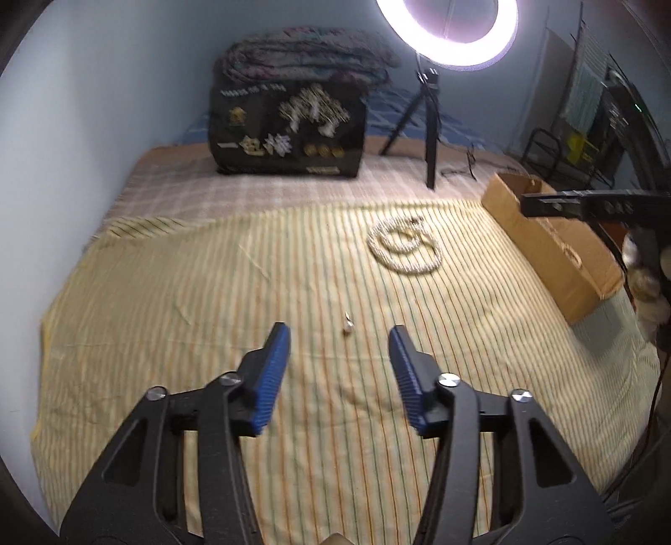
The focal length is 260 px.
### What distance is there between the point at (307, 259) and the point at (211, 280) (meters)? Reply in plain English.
Around 0.098 meters.

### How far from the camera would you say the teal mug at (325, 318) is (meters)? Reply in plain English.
I can't spot any teal mug.

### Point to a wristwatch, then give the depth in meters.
I don't see a wristwatch.

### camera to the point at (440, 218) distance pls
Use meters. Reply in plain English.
Roughly 0.332 meters.

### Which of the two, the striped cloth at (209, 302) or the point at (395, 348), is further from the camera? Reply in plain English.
The striped cloth at (209, 302) is farther.

